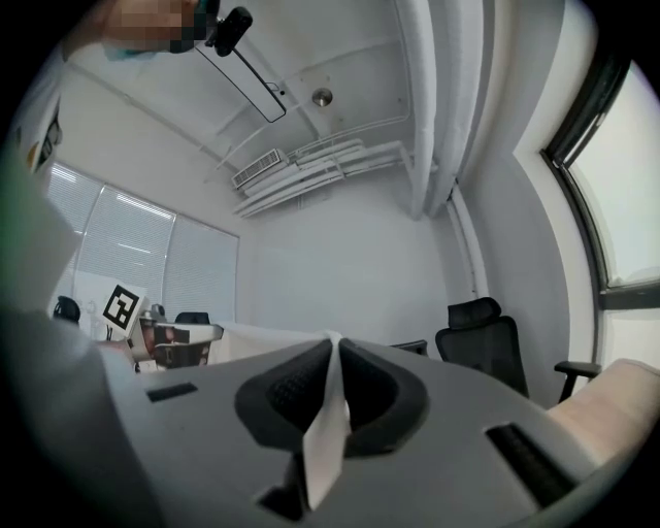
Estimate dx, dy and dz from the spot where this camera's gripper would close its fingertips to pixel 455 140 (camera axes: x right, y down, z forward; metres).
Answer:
(0.772, -0.809, 0.570)

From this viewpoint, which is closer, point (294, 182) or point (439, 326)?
point (439, 326)

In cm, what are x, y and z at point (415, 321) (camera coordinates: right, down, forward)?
(89.4, 65.4, 152.6)

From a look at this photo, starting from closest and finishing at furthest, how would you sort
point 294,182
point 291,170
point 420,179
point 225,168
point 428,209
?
point 420,179
point 428,209
point 291,170
point 294,182
point 225,168

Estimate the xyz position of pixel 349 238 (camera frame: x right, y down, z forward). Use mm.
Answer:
(213, -300, 2045)

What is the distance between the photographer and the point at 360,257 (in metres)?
1.931

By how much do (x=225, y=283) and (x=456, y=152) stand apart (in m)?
3.119

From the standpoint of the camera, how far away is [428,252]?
1.621 m

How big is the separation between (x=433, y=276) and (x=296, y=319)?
5.997 feet

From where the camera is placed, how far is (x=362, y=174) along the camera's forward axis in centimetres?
219.2

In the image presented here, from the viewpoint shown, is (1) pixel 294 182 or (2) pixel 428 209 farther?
(1) pixel 294 182

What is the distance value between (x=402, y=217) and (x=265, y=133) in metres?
2.370

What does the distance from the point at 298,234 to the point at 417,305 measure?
6.293 ft

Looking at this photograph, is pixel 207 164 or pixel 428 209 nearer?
pixel 428 209

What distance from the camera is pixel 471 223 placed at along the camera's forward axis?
1037 millimetres

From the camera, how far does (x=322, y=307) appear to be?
6.493 ft

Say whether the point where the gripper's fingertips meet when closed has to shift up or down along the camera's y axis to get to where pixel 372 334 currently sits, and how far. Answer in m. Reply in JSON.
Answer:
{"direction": "down", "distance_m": 0.791}

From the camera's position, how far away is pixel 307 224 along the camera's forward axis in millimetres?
2377

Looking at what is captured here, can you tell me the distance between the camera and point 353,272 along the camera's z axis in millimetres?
1923

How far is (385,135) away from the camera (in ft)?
6.013

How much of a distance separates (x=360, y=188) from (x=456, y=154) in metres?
1.498

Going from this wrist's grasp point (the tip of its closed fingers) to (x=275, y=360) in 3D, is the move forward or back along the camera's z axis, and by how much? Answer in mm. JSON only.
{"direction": "back", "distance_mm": 35}

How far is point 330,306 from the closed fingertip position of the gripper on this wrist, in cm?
190.5

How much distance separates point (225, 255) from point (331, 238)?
1785mm

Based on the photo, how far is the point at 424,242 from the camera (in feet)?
5.448

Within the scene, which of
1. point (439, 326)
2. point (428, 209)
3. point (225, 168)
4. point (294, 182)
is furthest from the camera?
point (225, 168)

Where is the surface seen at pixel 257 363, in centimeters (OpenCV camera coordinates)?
(-3.9, 5.3, 6.8)
